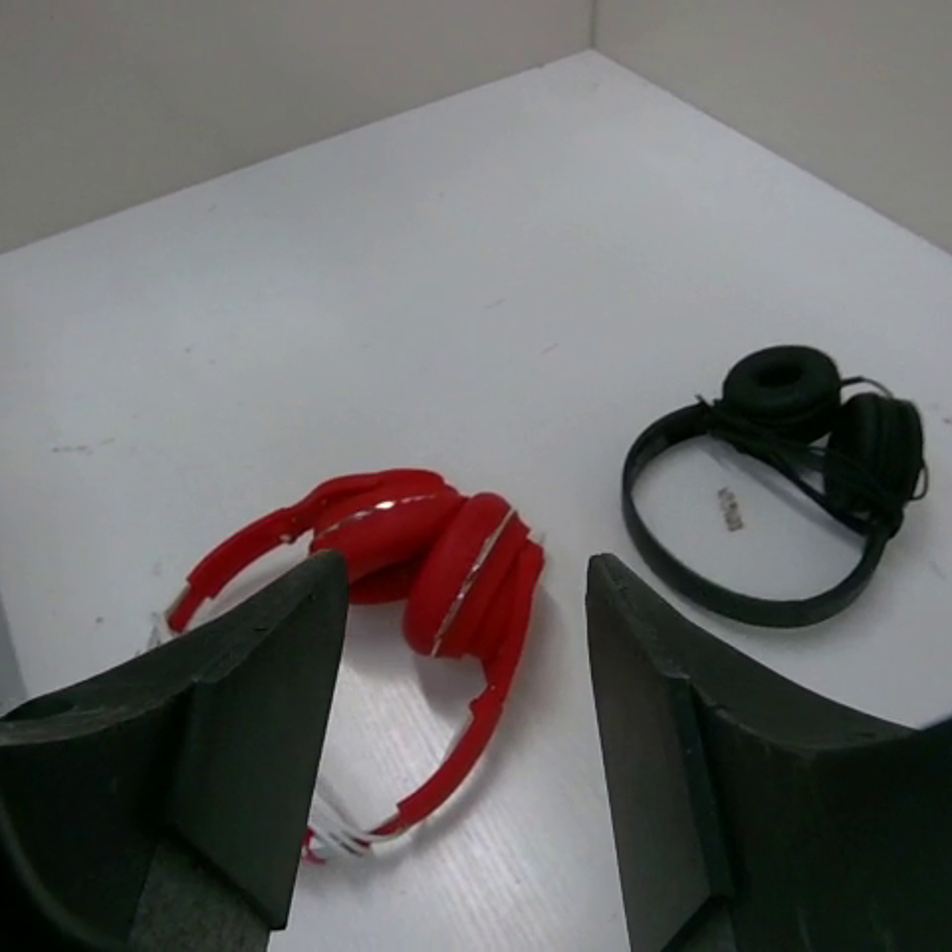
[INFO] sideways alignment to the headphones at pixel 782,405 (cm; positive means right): 17
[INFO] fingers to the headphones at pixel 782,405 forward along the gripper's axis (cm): 23
